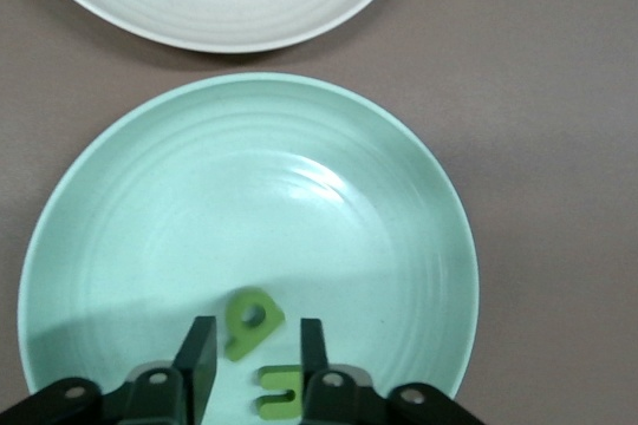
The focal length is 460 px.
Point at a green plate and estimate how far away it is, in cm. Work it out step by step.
Position in the image: (273, 182)
Endpoints: (25, 267), (476, 267)
Size in pixels = 476 − 25 = 451 px
Physical size ≈ 19.5 cm
Depth = focal length × physical size ÷ size in pixels = 460 × 19.5 ÷ 451 = 19.9 cm
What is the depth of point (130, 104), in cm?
20.9
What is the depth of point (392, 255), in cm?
22.7
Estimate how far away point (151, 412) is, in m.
0.100
